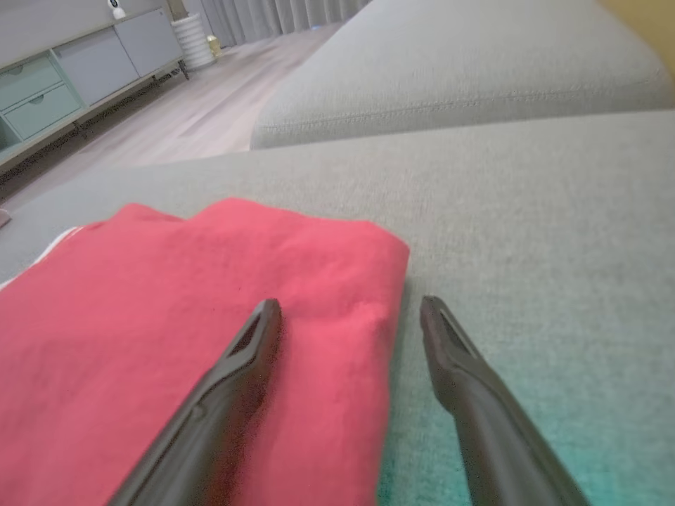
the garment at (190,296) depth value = 11 cm.
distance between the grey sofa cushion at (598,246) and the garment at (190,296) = 15 cm.
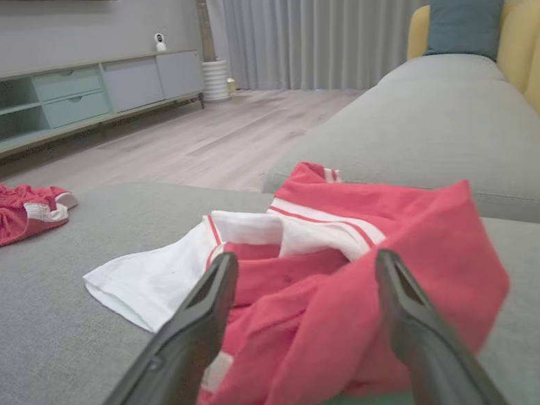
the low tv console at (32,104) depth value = 202 cm.
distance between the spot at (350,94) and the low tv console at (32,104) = 250 cm.
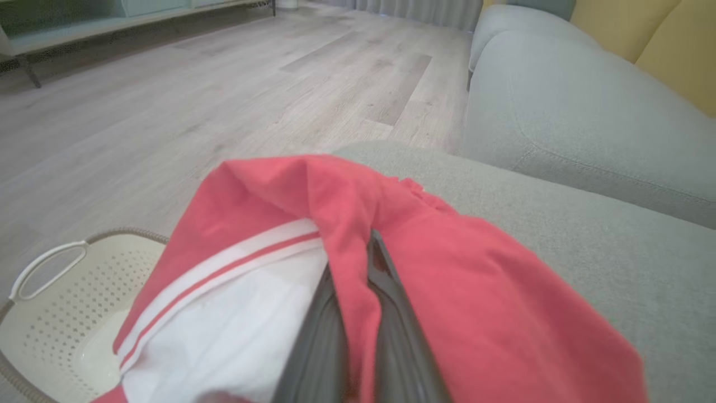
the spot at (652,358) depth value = 15 cm.
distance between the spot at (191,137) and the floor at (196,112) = 18 cm.
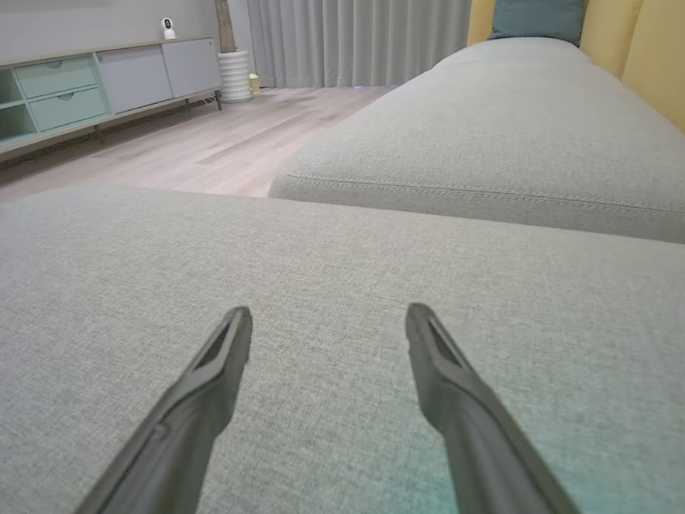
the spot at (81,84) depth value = 197 cm.
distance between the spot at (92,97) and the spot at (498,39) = 222 cm.
